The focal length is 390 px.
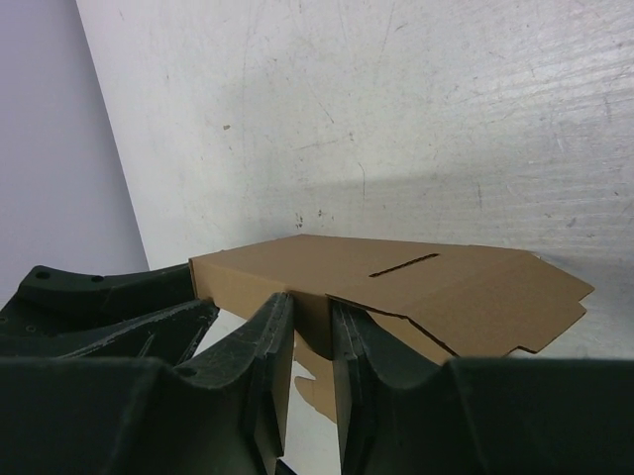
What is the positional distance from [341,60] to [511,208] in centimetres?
11.5

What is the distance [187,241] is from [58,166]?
0.318 meters

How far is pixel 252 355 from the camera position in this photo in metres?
0.081

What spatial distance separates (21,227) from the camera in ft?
1.943

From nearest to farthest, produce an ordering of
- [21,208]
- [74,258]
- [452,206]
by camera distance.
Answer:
1. [452,206]
2. [21,208]
3. [74,258]

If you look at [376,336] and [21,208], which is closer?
[376,336]

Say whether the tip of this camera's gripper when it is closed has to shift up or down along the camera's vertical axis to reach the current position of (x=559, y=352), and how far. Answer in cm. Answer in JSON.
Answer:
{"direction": "down", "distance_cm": 2.7}

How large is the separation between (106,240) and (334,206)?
56.5 centimetres

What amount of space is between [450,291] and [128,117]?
53.8 centimetres

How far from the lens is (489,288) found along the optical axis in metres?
0.130

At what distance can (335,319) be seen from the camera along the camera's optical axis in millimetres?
112

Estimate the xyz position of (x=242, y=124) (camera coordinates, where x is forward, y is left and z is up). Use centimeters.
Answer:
(30.0, 5.6, 8.6)

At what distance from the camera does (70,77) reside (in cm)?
61.8

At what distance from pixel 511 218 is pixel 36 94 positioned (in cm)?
70.3

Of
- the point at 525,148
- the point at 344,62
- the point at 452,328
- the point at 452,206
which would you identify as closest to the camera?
the point at 452,328

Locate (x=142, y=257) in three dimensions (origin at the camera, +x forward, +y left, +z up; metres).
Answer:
(0.702, 0.312, -0.039)

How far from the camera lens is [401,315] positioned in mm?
112

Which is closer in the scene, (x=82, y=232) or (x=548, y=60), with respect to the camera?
(x=548, y=60)

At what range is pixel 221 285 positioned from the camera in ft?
0.643

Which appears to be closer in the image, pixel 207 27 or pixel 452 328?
pixel 452 328

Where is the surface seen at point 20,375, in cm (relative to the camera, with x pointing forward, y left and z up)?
(3.1, 2.4, -1.1)

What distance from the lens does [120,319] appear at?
247 mm

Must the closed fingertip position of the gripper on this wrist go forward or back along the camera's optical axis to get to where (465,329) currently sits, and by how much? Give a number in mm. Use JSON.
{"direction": "back", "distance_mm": 36}

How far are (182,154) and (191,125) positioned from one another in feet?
0.159

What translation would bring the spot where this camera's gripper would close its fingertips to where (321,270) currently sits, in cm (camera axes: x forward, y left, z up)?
(1.4, -0.6, 0.4)

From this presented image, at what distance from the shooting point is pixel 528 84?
137 millimetres

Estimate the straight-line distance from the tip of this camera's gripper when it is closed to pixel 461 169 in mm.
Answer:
82
